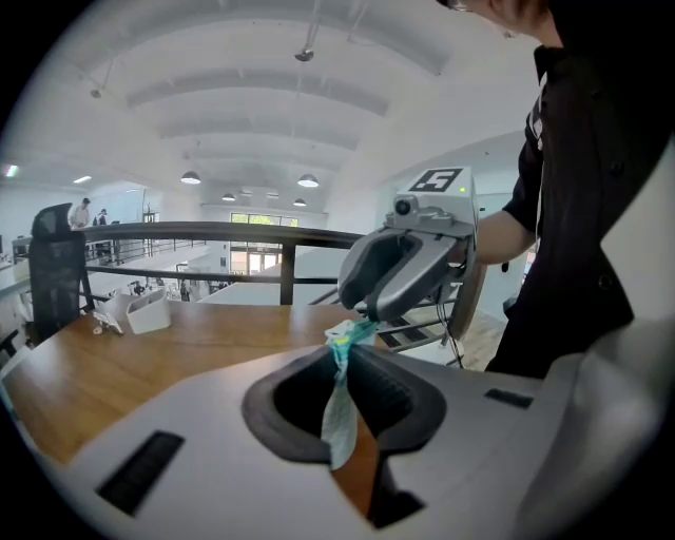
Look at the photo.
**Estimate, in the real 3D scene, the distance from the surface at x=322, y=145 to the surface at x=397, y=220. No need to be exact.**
4653 mm

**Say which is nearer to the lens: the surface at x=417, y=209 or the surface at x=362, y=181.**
the surface at x=417, y=209

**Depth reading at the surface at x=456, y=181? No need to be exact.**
131 mm

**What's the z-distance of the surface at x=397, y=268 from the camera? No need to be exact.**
116 mm

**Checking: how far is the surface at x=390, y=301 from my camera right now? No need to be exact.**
97 mm

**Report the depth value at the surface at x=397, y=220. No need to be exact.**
173 mm

